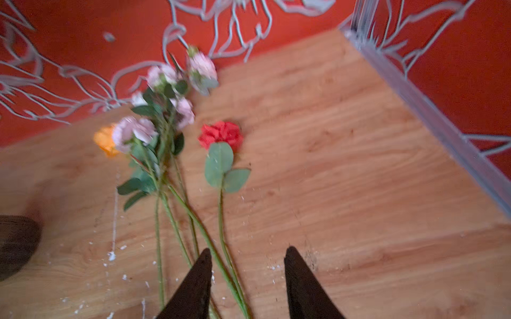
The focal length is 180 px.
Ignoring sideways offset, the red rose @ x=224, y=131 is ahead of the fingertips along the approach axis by 23 centimetres.
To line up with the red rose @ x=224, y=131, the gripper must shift left.
